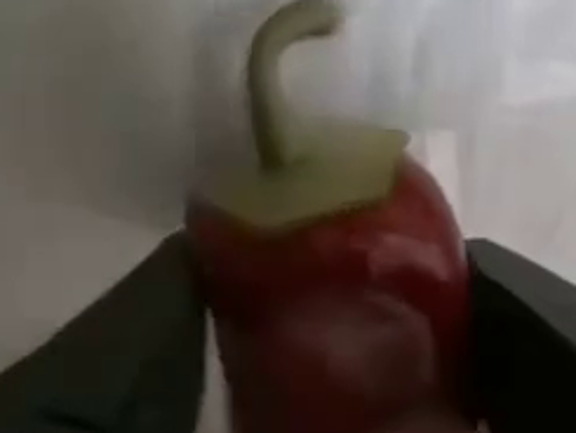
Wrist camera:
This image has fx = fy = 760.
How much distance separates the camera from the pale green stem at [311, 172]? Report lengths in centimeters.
10.1 centimeters.
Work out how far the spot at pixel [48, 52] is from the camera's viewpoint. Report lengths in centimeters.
10.9 centimeters.
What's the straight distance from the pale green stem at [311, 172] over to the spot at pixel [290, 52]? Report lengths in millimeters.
24 millimeters.
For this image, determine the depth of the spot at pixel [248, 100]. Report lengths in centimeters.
11.7 centimeters.
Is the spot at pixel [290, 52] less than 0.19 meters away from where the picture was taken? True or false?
True.
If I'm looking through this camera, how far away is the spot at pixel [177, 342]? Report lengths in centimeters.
8.3 centimeters.
